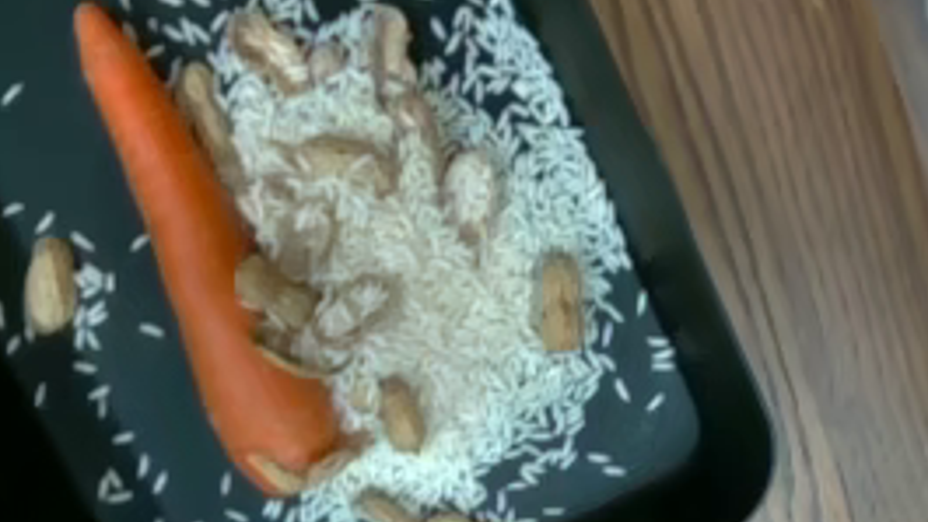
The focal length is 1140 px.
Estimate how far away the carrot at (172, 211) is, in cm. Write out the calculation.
True size: about 13.3 cm
Endpoints: (76, 19), (302, 471)
Size in pixels = sqrt((302 - 76)^2 + (471 - 19)^2) = 505 px
Distance from the camera = focal length * true size / size in pixels = 1140 * 13.3 / 505 = 30.0 cm
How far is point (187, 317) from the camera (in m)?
0.30
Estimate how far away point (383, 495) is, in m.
0.32
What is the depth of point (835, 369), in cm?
32.7
